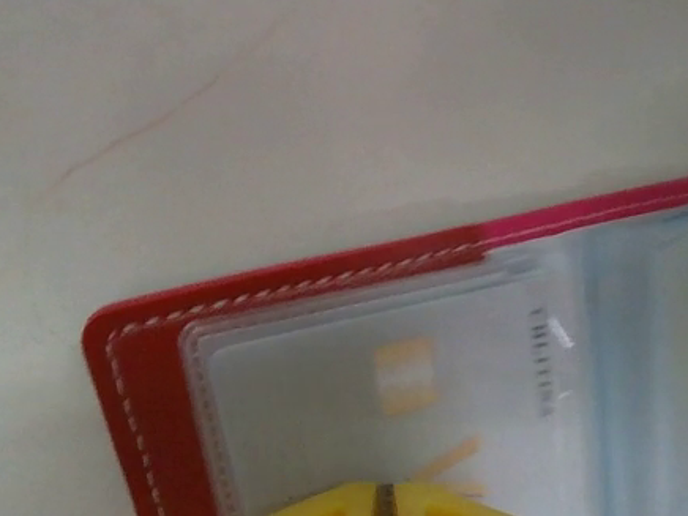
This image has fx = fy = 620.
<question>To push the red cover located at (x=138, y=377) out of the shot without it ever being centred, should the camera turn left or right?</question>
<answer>right</answer>
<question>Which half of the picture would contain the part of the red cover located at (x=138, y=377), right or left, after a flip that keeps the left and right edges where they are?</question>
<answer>left</answer>
